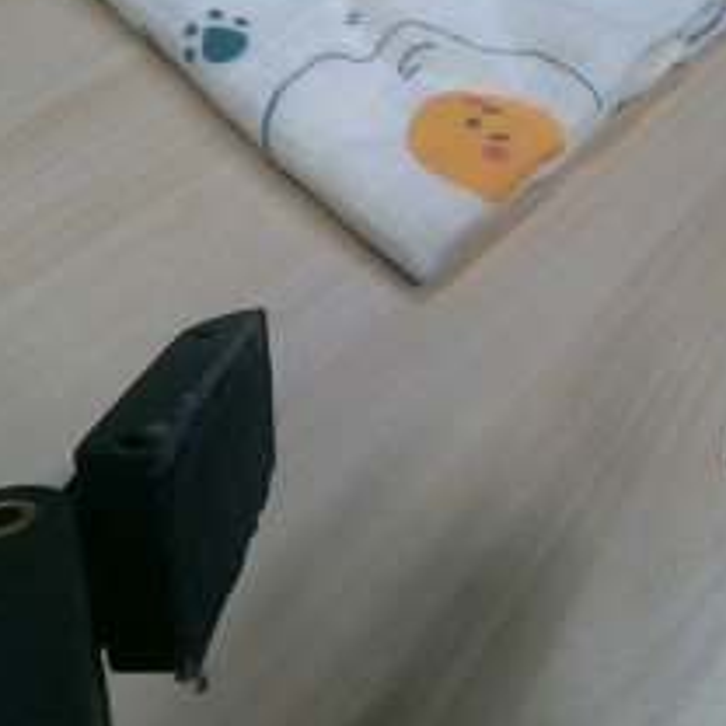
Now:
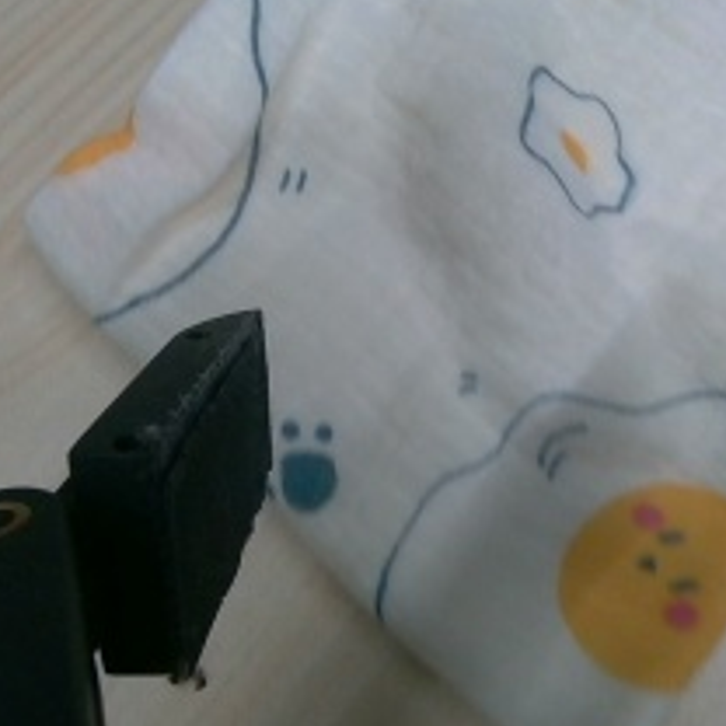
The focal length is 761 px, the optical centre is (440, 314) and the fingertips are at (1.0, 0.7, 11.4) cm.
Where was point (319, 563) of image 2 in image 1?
[221, 113]
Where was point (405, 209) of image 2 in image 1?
out of view
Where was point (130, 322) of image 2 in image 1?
out of view
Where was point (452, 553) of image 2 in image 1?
[328, 99]
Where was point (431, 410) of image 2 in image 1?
[323, 21]
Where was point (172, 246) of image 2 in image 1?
out of view
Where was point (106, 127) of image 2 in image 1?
out of view
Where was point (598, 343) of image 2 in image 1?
[449, 11]
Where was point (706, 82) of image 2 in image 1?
out of view
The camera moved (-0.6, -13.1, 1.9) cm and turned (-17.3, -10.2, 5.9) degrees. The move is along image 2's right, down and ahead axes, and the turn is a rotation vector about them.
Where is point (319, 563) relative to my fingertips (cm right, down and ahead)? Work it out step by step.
In image 1: (221, 113)
Lens distortion: small
With the camera's turn undone = (221, 113) rotated by (17.3, 10.2, -5.9) degrees = (310, -128)
Parallax in y = -128 - 563 = -691 px
Pixels from centre = -128 - 314 = -442 px
Depth = (focal length * move down - pixels from centre * move ahead) / parallax = (761 * (-13.1) - (-442) * 1.9) / (-691) = (-9969.1 - (-839.8)) / (-691) = -9129.3 / (-691) = 13.2 cm
Right of the camera = (x - centre x) * depth / focal length = (319 - 440) * 13.2 / 761 = -2.1 cm
Down from the camera = (y - centre y) * depth / focal length = (563 - 314) * 13.2 / 761 = 4.3 cm
From the fingertips = (right, down, depth) - fingertips = (-2.1, 4.3, 13.2) - (1.0, 0.7, 11.4) = (-3.1, 3.6, 1.8) cm
If I closed now, would that point be between the fingertips? no
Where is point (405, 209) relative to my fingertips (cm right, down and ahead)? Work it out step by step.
In image 1: out of view, so can't triangulate
Depth ≈ 14.1 cm
Right of the camera = (x - centre x) * depth / focal length = (405 - 440) * 14.1 / 761 = -0.6 cm
Down from the camera = (y - centre y) * depth / focal length = (209 - 314) * 14.1 / 761 = -1.9 cm
From the fingertips = (right, down, depth) - fingertips = (-0.6, -1.9, 14.1) - (1.0, 0.7, 11.4) = (-1.6, -2.6, 2.7) cm
If I closed now, would that point be between the fingertips? no
